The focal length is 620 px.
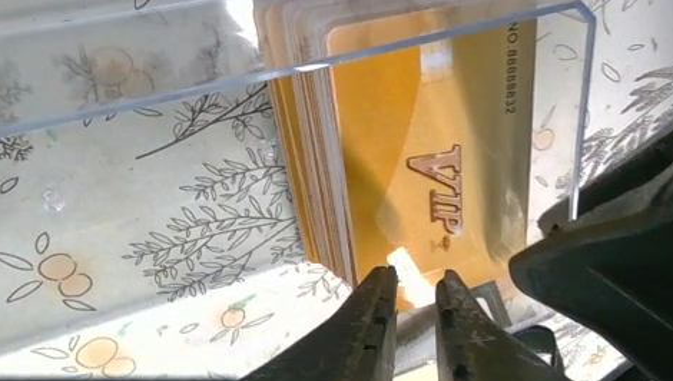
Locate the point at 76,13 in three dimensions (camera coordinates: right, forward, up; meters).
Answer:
(-0.063, 0.160, 0.043)

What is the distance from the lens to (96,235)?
7.42 inches

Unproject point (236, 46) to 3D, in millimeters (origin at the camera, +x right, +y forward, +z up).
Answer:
(-27, 175, 40)

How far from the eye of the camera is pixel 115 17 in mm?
163

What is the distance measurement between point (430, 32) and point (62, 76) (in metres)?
0.094

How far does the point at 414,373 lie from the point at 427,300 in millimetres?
93

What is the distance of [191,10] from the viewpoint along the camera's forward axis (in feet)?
0.550

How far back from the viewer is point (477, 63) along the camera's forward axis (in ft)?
0.480

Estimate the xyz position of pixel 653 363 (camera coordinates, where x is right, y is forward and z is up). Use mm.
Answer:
(77, 140, -42)

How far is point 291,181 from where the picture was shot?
197 millimetres

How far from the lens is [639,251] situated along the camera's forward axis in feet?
0.406

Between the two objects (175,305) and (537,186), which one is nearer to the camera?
(175,305)

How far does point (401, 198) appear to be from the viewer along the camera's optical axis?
0.525 ft

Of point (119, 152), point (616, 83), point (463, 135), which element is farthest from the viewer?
point (616, 83)

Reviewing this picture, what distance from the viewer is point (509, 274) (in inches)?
6.71

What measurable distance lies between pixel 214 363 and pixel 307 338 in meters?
0.138

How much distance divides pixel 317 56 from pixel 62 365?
0.448ft

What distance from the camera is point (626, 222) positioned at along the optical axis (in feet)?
0.385

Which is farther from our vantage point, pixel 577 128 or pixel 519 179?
pixel 577 128

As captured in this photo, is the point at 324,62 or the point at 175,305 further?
the point at 175,305

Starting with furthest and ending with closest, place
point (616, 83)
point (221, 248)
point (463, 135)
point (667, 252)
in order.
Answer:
1. point (616, 83)
2. point (221, 248)
3. point (463, 135)
4. point (667, 252)

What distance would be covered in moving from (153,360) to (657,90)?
0.216 m

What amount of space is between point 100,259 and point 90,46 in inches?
2.51
